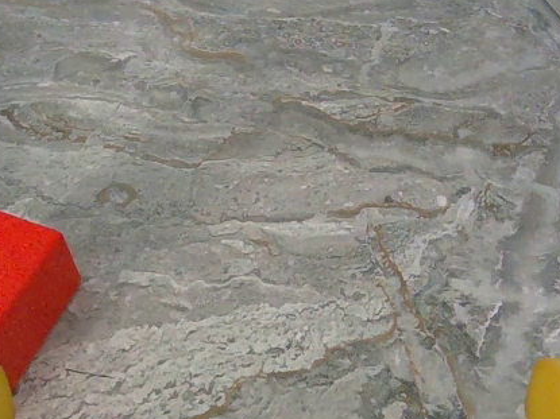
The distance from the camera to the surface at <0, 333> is 134 mm.
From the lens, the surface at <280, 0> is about 282 mm away.
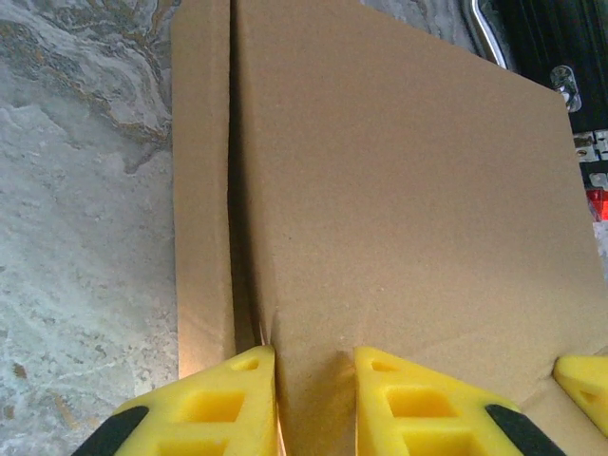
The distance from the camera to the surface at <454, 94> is 145 mm.
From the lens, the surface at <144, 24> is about 115 mm away.
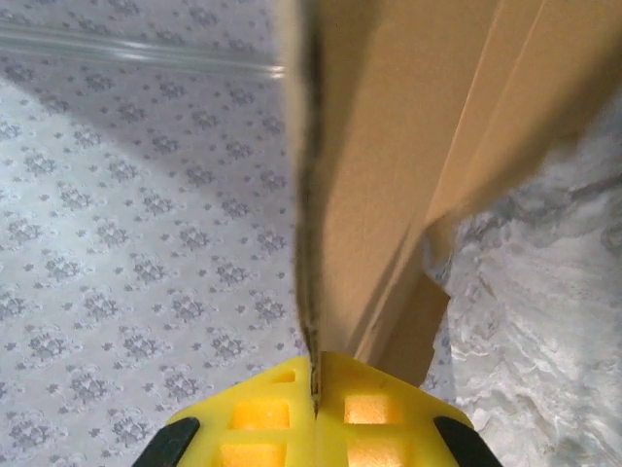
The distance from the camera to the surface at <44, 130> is 651 mm.
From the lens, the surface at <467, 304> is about 570 mm away.
